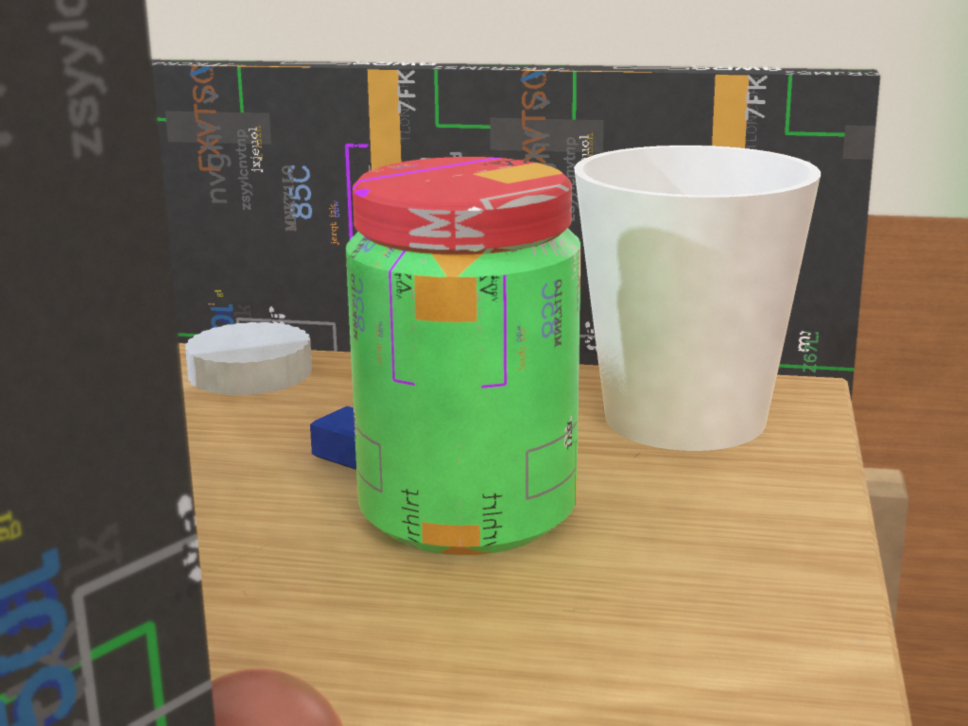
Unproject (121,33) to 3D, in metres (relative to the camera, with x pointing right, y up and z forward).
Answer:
(-0.054, 0.049, 0.199)

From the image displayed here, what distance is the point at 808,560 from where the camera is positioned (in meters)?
0.400

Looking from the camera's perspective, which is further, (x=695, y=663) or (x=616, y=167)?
(x=616, y=167)

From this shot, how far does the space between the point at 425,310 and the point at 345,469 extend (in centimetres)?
10.9

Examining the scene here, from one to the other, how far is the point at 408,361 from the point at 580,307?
26.4cm

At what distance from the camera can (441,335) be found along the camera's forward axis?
376mm

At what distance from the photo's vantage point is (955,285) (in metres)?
3.767

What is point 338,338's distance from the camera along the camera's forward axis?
66.4 cm

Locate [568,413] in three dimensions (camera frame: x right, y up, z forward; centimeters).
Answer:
(2.5, -1.5, 40.4)

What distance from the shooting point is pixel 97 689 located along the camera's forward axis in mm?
222

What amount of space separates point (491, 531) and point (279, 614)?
67 millimetres

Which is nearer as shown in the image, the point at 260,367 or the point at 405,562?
the point at 405,562

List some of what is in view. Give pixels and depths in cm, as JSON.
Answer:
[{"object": "cup", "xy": [692, 285], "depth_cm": 44.6}]

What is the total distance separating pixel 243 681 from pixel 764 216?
0.244 m

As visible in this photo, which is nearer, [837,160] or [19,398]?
[19,398]

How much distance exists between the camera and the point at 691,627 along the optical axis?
36.6cm

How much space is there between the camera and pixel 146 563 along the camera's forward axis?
224mm

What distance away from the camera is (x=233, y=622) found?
1.217 ft
